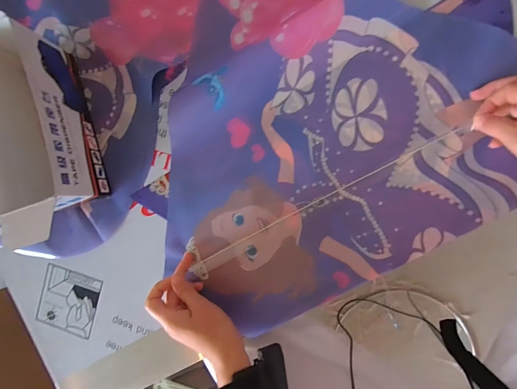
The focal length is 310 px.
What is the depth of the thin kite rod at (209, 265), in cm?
39.1
